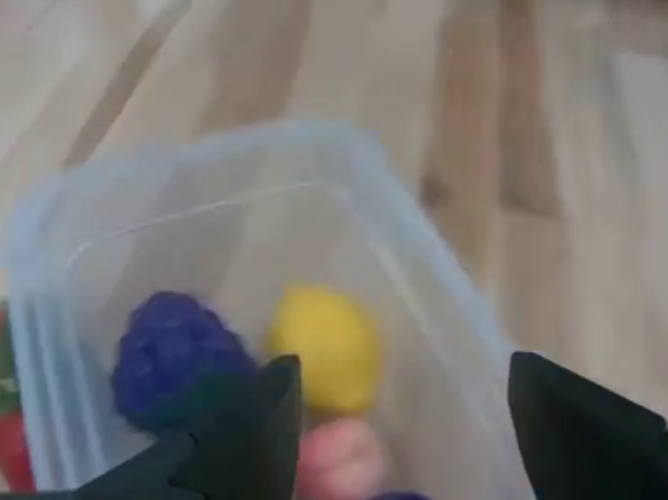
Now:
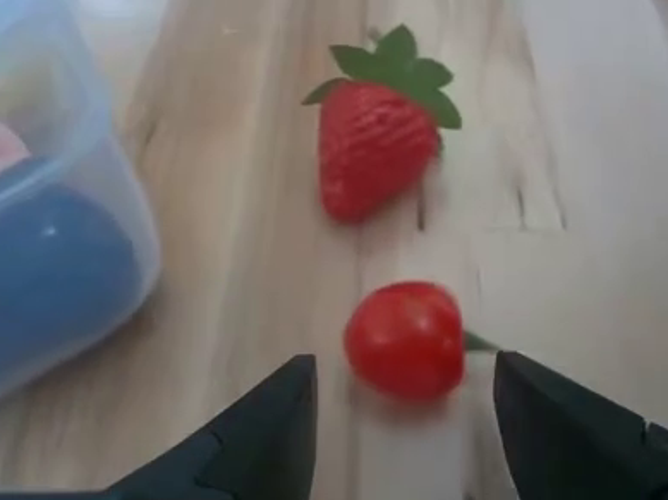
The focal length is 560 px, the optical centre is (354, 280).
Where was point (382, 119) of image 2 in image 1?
hidden
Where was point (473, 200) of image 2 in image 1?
out of view
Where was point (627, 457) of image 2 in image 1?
on the gripper
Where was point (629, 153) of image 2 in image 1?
out of view
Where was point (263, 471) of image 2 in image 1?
on the gripper
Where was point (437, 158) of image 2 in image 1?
hidden
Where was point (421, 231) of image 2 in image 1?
out of view
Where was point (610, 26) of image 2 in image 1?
out of view
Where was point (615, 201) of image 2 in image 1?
out of view
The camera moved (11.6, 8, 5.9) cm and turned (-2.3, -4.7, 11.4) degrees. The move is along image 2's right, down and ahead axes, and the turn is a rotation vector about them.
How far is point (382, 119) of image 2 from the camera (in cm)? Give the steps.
In image 1: hidden, so can't triangulate
Estimated depth ~ 13.4 cm
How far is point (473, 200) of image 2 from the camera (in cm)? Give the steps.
In image 1: out of view, so can't triangulate
Estimated depth ~ 15.1 cm
